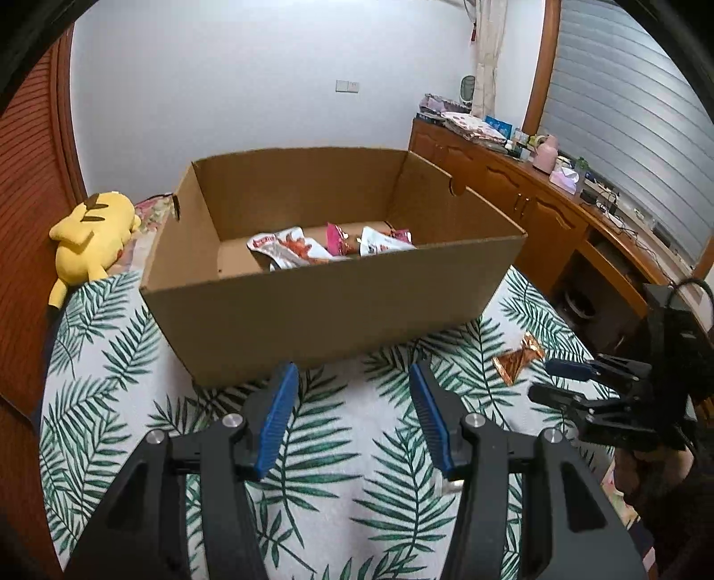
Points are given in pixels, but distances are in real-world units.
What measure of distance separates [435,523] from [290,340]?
0.179 meters

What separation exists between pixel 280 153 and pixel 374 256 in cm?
23.4

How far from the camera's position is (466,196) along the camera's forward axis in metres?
0.279

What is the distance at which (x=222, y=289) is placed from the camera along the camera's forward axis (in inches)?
5.19

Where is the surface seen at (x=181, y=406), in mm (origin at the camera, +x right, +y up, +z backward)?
(-146, -93, -185)

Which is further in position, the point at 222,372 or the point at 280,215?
the point at 280,215

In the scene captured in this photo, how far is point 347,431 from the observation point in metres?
0.197

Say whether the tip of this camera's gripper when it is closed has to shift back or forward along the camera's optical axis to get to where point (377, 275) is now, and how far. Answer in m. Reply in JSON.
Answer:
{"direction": "forward", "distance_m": 0.040}

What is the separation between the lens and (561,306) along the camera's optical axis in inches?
49.83

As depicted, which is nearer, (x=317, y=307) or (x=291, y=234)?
(x=317, y=307)

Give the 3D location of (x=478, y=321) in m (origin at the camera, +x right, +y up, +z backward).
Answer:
(0.146, -0.030, -0.301)

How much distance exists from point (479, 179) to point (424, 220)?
4.636 feet

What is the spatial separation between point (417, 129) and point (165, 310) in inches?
87.96

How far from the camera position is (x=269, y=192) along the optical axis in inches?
12.95

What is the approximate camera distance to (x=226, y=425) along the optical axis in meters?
0.071

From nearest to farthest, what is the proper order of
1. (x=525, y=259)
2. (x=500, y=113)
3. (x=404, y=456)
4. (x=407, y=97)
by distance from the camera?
(x=404, y=456)
(x=525, y=259)
(x=500, y=113)
(x=407, y=97)

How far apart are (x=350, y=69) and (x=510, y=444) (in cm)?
207.1

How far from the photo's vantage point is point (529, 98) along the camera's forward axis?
3.886 feet

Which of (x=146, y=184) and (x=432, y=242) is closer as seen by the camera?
(x=432, y=242)

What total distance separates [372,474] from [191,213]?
28.8 cm

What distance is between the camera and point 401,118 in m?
1.800

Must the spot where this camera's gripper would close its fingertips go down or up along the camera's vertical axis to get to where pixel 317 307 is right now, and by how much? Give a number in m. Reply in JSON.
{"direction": "up", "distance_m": 0.028}

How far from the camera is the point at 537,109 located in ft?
3.898

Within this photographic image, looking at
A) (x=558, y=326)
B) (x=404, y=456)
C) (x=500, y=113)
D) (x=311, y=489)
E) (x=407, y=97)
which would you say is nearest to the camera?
(x=311, y=489)

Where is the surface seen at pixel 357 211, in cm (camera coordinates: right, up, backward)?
(0.4, 12.8, -40.1)

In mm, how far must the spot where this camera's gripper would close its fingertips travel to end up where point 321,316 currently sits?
59

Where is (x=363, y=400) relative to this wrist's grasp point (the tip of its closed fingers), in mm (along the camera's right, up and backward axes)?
(8, -52, -88)
